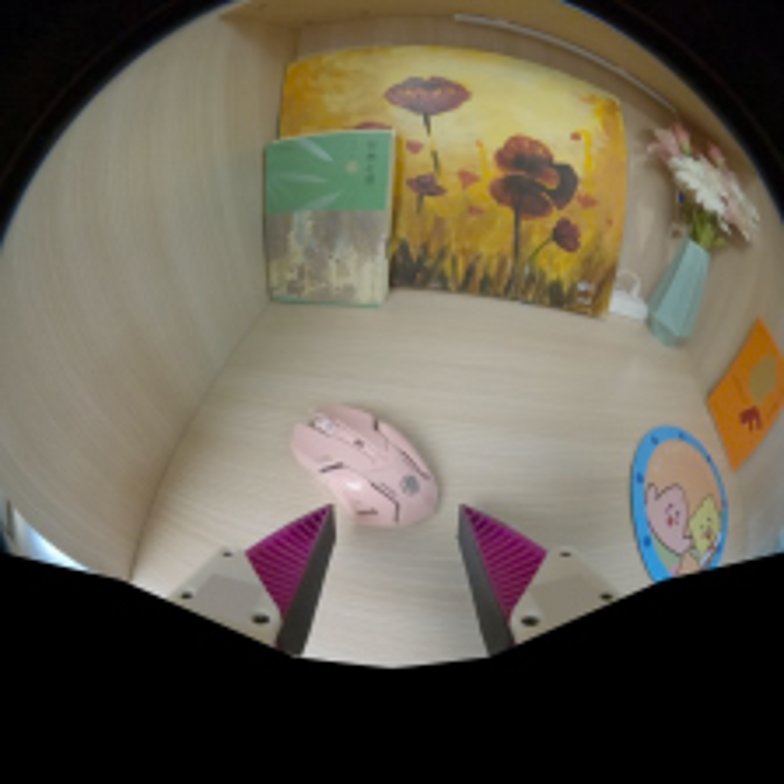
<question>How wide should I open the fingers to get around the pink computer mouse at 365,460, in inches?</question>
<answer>2.5 inches.</answer>
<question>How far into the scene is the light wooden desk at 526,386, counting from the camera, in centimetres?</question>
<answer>29.6 centimetres.</answer>
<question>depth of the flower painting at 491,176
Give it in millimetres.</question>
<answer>300 millimetres.</answer>
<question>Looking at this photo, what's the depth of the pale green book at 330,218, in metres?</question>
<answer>0.327 metres.</answer>
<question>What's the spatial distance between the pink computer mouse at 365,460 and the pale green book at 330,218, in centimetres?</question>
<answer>29.3 centimetres.</answer>
